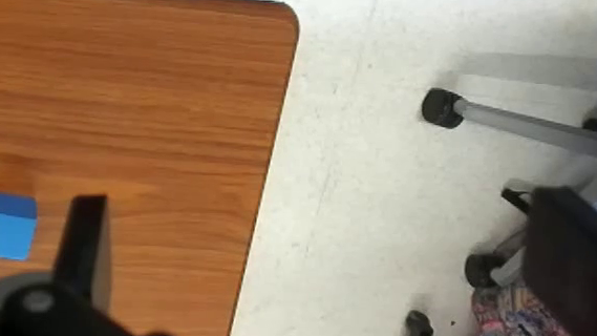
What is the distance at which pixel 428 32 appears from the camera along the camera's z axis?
131.7 cm

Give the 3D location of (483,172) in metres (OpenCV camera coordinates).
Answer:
(0.334, 0.007, 1.479)

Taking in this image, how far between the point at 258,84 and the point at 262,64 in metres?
0.013

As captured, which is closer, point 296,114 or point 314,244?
point 296,114

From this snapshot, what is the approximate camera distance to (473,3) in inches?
51.96

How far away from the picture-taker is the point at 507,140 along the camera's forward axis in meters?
1.462

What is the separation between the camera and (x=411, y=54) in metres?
1.325

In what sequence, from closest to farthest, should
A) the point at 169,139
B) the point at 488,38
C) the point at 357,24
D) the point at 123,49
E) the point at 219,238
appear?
the point at 123,49 < the point at 169,139 < the point at 219,238 < the point at 357,24 < the point at 488,38

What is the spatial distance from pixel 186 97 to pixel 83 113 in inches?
2.55

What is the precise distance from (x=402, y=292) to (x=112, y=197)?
112.8 centimetres

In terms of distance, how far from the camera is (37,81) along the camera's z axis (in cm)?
44.2

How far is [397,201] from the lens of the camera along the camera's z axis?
1.449 meters

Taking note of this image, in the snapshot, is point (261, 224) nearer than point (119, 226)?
No

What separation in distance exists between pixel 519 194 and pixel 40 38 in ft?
4.022

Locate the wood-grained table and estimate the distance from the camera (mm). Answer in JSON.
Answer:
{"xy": [43, 80], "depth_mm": 443}

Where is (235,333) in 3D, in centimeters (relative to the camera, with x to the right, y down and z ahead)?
(-12.3, 31.7, 148.6)

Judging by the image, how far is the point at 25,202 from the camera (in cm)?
46.3

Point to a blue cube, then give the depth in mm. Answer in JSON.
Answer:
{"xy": [8, 229], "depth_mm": 443}

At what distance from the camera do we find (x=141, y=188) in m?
0.495
